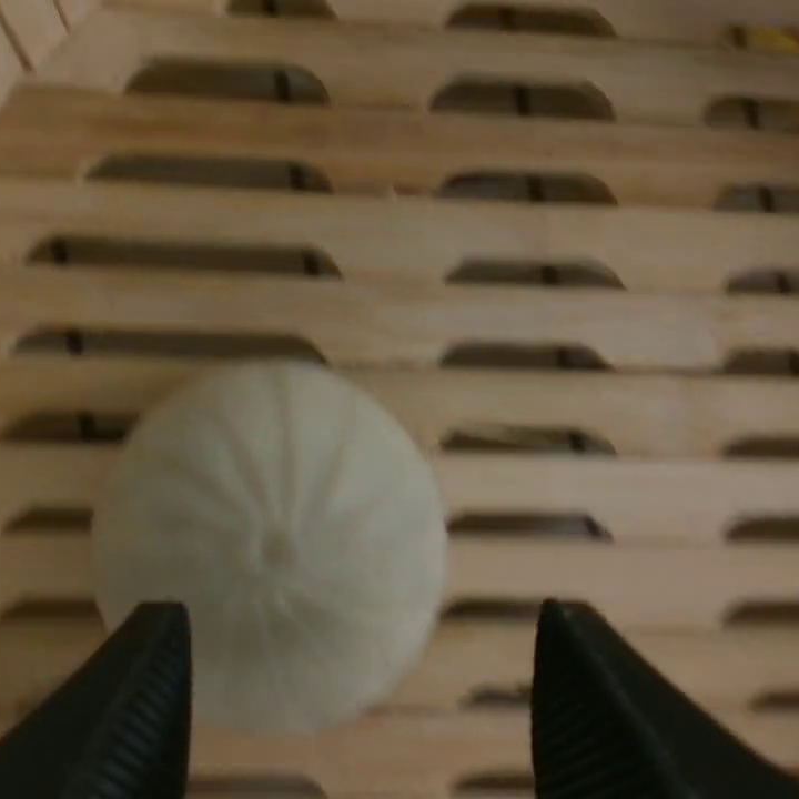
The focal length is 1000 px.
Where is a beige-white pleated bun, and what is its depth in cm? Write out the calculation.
Pixel: (270, 550)
Edges: (147, 411), (398, 683)
Size in pixels = √((398 − 147)² + (683 − 411)²) = 370 px
Physical size ≈ 5.4 cm
Distance from the camera = focal length × physical size / size in pixels = 1000 × 5.4 / 370 = 14.6 cm
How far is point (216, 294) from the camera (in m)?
0.174
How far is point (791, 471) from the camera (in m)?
0.181
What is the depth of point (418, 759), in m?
0.171
